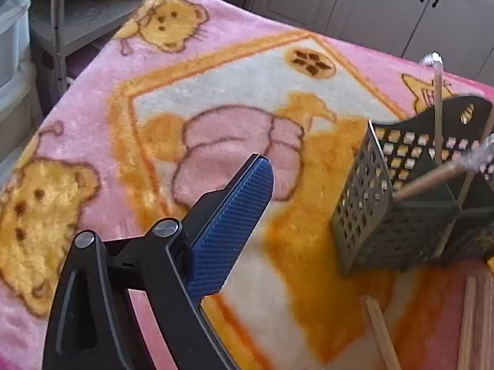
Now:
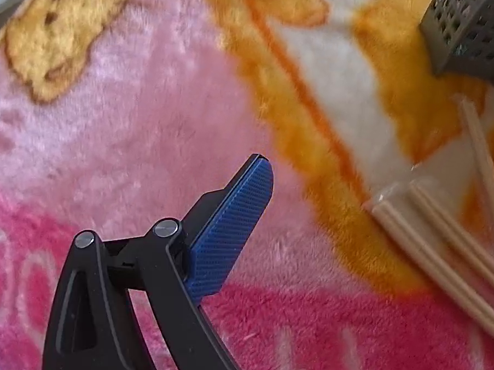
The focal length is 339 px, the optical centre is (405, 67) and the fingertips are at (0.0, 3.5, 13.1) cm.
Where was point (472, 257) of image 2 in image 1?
out of view
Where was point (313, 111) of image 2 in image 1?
[238, 329]
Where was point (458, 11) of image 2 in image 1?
[354, 228]
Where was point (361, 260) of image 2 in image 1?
out of view
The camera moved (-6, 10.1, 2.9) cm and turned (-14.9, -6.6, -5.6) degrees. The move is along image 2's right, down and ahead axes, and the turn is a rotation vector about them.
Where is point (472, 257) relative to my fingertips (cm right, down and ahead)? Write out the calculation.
Match in image 1: out of view, so can't triangulate
Depth by eye ≈ 15.7 cm
Right of the camera ≈ 3.6 cm
Down from the camera ≈ 10.1 cm
From the fingertips = (right, down, depth) - fingertips = (3.6, 10.1, 15.7) - (0.0, 3.5, 13.1) = (3.6, 6.6, 2.6) cm
Would the fingertips close on that exact spot? no
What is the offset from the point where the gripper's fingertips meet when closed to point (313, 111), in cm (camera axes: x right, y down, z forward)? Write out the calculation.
Match in image 1: (238, 329)
Lens distortion: too large to triangulate
Depth by eye ≈ 18.8 cm
Right of the camera = (x - centre x) * depth / focal length = (313 - 405) * 18.8 / 339 = -5.1 cm
Down from the camera = (y - centre y) * depth / focal length = (111 - 67) * 18.8 / 339 = 2.4 cm
From the fingertips = (right, down, depth) - fingertips = (-5.1, 2.4, 18.8) - (0.0, 3.5, 13.1) = (-5.1, -1.1, 5.7) cm
Would the fingertips close on that exact spot? no
